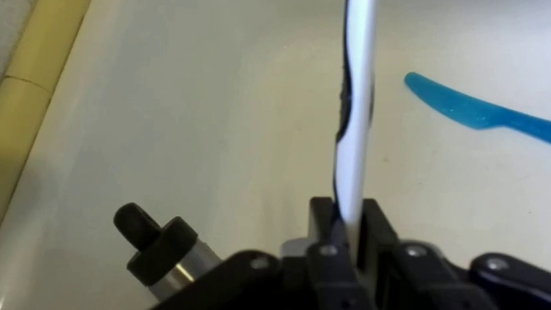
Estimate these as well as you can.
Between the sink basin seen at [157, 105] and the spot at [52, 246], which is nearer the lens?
The spot at [52, 246] is closest.
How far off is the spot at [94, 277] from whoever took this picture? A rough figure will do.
I'd say 11 inches.
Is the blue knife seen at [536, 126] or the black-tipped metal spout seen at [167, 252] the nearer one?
The black-tipped metal spout is in front.
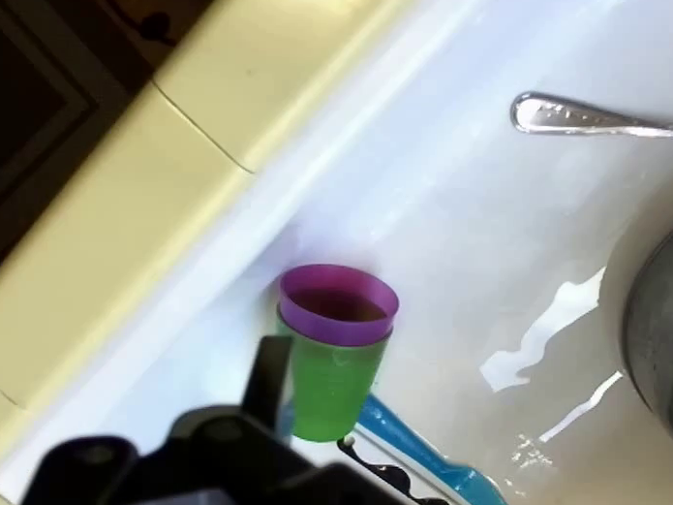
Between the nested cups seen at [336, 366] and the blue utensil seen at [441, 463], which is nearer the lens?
The nested cups is closest.
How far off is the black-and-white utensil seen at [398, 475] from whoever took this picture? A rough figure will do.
I'd say 21 inches.
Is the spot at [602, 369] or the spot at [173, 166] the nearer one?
The spot at [173, 166] is in front.
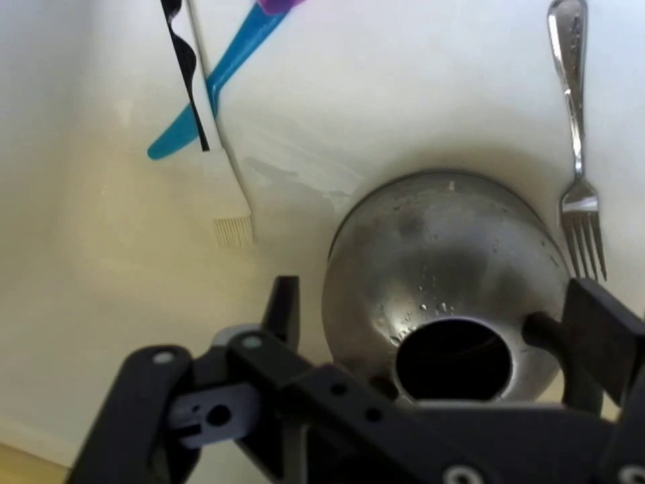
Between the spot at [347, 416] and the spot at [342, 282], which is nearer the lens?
The spot at [347, 416] is closest.
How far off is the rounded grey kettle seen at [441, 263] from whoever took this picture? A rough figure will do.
I'd say 12 inches.
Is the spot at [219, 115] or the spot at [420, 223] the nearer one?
The spot at [420, 223] is in front.
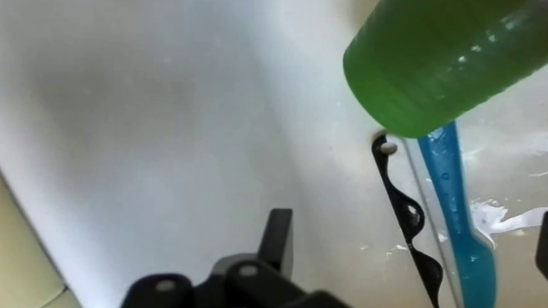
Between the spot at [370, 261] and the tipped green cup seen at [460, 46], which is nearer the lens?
The tipped green cup seen at [460, 46] is closest.
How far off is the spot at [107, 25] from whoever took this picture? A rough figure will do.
I'd say 11 inches.
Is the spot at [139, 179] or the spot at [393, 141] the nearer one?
The spot at [393, 141] is in front.
